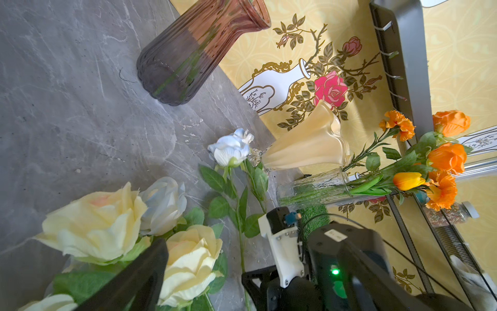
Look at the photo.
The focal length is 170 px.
From the hand's current position, the soft cream bloom at [92, 229] is to the left.
The soft cream bloom at [92, 229] sits 5.0 in from the camera.
